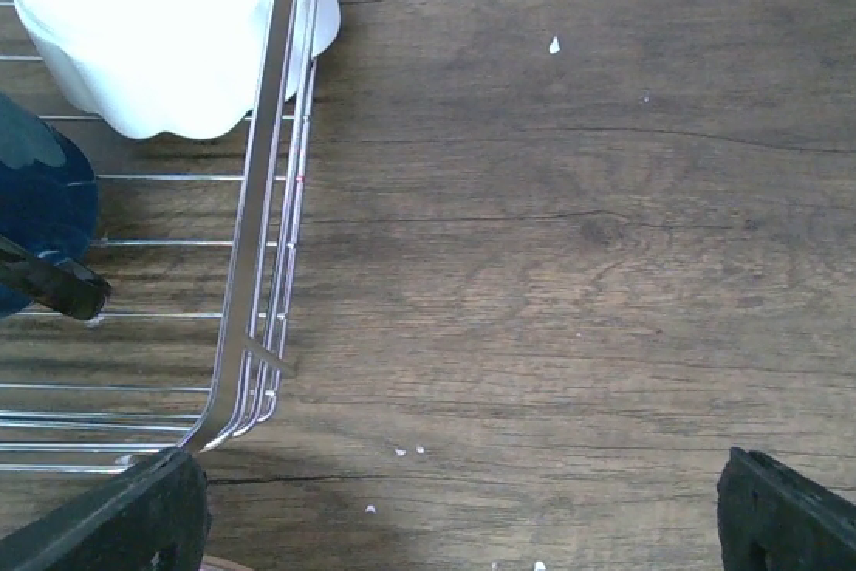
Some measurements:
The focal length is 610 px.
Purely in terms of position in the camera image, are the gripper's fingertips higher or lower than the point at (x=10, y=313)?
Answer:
lower
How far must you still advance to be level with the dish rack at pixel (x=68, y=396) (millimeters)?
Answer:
140 mm
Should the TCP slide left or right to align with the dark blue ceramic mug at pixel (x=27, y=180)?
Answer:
left
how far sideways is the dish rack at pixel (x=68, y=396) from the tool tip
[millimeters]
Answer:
left 171 mm
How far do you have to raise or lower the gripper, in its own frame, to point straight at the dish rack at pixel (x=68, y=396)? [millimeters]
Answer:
down 90 mm
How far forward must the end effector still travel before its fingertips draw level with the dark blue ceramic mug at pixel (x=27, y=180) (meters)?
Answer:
0.135 m
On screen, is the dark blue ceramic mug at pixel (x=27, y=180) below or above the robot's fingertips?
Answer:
above
